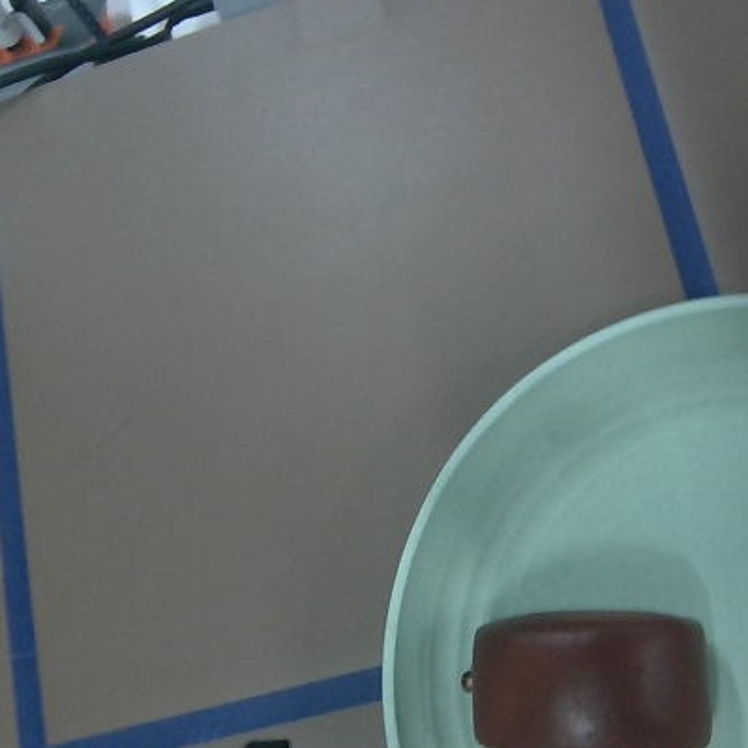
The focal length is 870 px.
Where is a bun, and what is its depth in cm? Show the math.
Location: (593, 688)
Endpoints: (465, 688), (709, 688)
Span in the image = 709 - 465 = 244 px
Real span ≈ 6.3 cm
Depth = focal length × real span / span in the image = 870 × 6.3 / 244 = 22.5 cm
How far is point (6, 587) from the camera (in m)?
0.290
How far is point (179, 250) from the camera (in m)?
0.303
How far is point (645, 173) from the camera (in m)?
0.277
